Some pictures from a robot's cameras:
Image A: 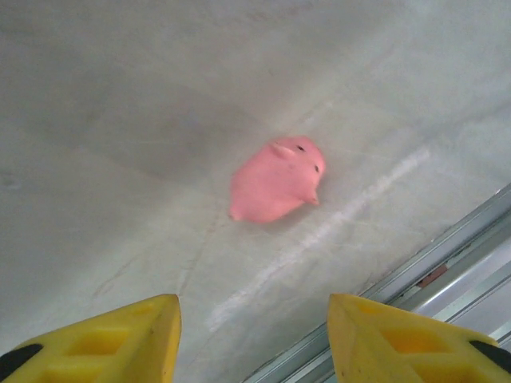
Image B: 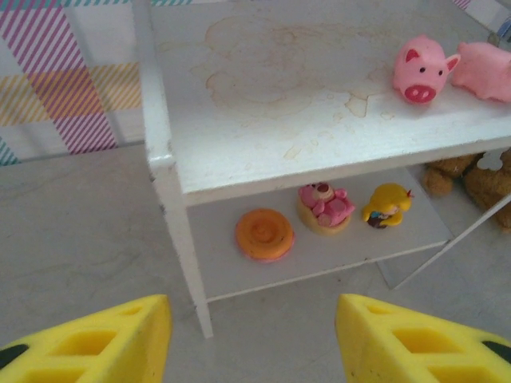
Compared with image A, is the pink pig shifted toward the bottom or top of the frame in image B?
top

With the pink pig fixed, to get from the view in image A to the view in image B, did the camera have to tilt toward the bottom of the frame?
yes

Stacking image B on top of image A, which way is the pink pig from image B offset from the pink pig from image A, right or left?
right

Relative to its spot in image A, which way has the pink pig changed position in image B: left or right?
right

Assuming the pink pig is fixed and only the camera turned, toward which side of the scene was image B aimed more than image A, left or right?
left

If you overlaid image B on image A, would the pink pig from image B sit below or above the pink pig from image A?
above

